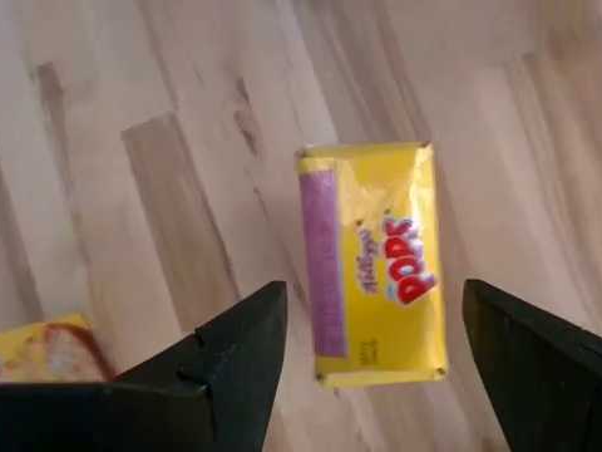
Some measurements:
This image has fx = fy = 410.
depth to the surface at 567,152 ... 21.8 cm
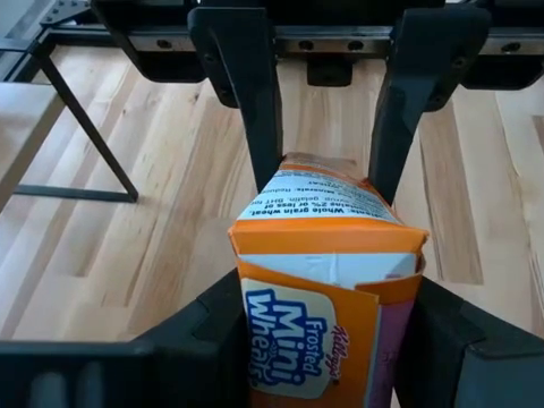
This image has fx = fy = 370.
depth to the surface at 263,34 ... 12.7 cm
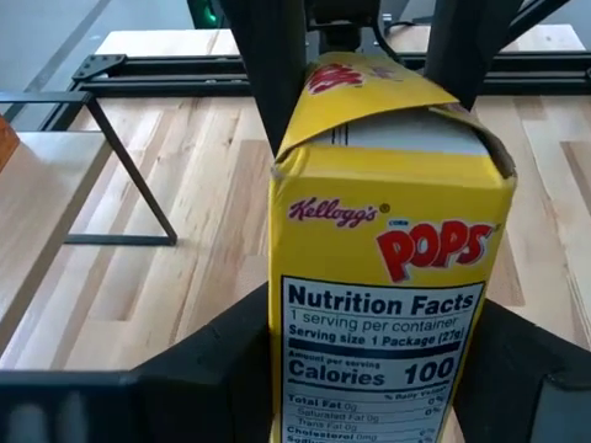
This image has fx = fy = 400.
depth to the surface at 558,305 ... 33.4 cm
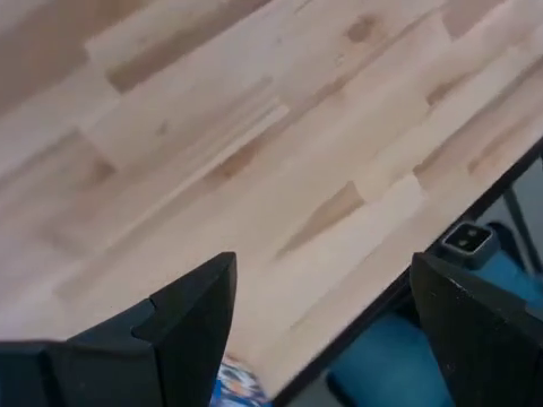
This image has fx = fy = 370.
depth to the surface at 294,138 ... 35.2 cm
